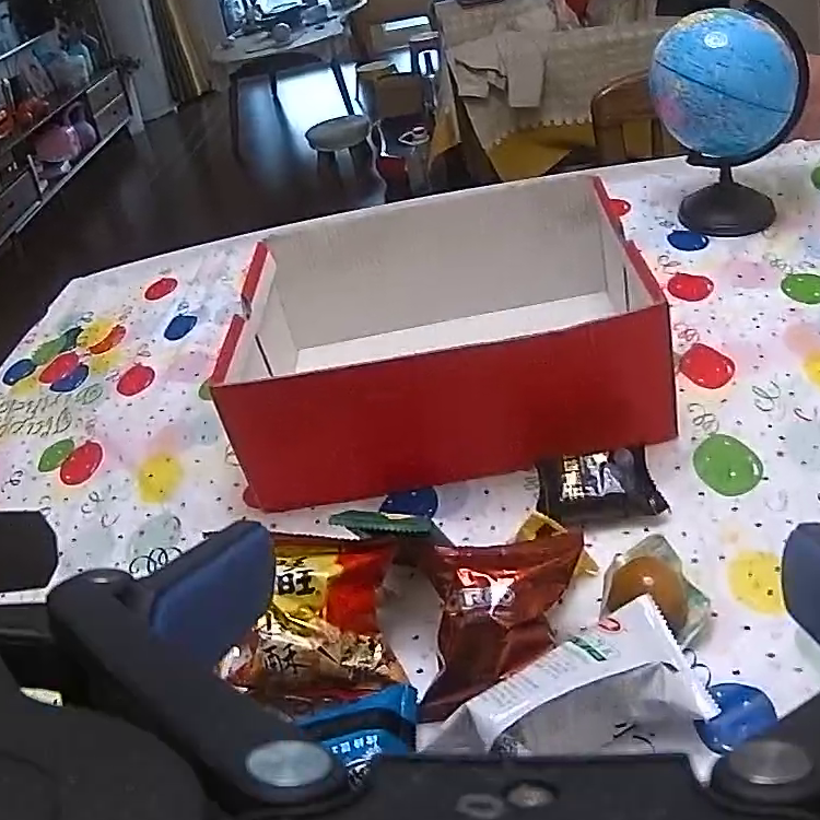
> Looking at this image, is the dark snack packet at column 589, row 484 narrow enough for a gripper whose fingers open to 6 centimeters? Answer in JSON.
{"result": true}
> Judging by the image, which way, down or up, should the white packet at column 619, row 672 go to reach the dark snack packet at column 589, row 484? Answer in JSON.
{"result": "up"}
